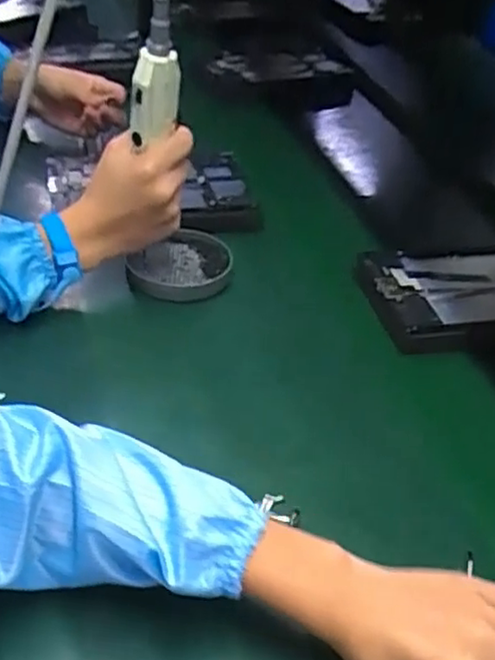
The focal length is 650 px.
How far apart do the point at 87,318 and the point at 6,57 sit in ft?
1.557

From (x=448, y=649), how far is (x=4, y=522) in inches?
10.26

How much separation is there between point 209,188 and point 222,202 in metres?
0.039

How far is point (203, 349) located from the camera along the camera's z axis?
2.348 feet

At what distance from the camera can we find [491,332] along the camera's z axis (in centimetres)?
71.7

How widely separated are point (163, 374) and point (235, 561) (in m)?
0.380

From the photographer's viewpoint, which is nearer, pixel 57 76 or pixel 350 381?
pixel 350 381

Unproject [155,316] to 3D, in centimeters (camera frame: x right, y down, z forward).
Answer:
(-10.0, -0.6, 72.3)

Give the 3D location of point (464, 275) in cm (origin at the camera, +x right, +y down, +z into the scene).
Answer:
(24.7, -5.1, 79.6)

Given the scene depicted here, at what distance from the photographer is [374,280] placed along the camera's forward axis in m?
0.761

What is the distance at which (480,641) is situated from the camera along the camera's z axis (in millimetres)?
330

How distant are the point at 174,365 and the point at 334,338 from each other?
6.88 inches

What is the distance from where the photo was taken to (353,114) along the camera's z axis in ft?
4.423

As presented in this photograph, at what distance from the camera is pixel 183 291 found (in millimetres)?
721

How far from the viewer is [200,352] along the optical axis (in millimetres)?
715

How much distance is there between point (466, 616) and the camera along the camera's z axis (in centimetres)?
34.2

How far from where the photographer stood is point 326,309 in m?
0.737

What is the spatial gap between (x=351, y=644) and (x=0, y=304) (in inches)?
18.51

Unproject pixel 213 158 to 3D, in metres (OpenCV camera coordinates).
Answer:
(-0.046, -0.206, 0.944)
